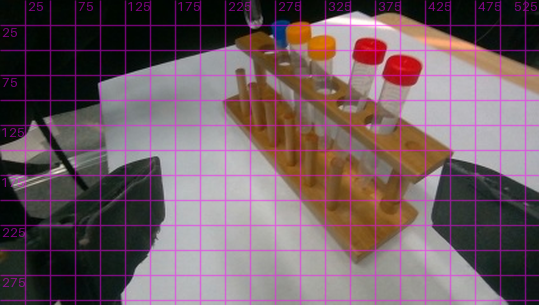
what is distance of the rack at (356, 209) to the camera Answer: ~0.229 meters
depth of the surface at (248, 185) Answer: ~0.273 meters
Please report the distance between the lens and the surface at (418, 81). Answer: ~0.377 meters
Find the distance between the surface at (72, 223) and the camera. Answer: ~0.054 meters
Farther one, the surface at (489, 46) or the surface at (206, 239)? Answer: The surface at (489, 46)
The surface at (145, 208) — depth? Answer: ~0.076 meters
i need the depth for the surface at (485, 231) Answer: ~0.068 meters
